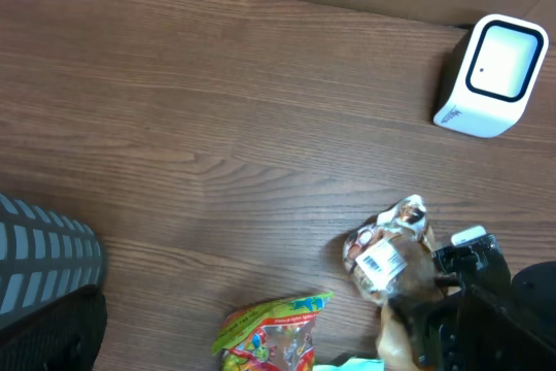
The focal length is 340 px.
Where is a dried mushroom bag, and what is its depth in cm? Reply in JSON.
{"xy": [391, 245], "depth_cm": 38.3}
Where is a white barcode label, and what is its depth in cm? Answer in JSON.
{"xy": [382, 263], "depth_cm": 37.6}
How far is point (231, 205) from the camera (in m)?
0.43
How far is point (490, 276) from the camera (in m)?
0.29
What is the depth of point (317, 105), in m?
0.46
